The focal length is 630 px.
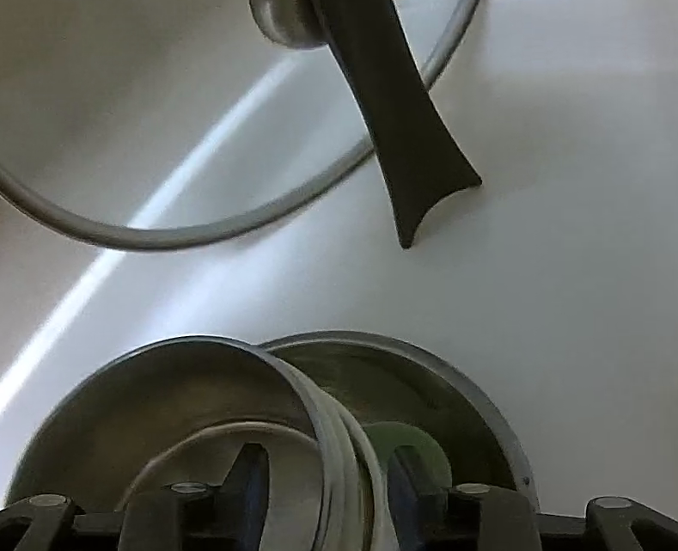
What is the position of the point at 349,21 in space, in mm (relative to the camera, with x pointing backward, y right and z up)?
(-254, 5, 105)

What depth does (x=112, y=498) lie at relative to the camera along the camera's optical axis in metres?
0.181

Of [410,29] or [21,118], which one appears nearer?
[21,118]

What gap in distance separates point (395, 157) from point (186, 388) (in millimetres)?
171

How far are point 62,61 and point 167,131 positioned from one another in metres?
0.084

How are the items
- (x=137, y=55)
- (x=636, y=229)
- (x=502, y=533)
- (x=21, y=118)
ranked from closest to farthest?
1. (x=502, y=533)
2. (x=636, y=229)
3. (x=21, y=118)
4. (x=137, y=55)

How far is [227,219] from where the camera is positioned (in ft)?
1.243

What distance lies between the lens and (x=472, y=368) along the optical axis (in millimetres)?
273

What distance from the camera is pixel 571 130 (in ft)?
1.136

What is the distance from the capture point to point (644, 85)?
342 mm

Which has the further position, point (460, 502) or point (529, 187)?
point (529, 187)

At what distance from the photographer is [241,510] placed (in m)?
0.096

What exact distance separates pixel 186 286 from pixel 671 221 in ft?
0.930

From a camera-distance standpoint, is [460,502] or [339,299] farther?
[339,299]

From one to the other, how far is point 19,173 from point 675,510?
0.349 metres

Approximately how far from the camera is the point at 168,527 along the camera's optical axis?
0.081 m

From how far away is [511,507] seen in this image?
3.47 inches

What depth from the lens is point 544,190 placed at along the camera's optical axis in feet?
1.068

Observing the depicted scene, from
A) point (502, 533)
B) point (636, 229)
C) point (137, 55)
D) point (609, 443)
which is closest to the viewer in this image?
point (502, 533)

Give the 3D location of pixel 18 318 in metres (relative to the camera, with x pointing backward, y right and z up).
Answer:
(-0.336, -0.182, -0.023)

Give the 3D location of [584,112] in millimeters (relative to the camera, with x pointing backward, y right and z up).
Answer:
(-352, 143, 96)

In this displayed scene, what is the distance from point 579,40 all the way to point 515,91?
0.055 meters
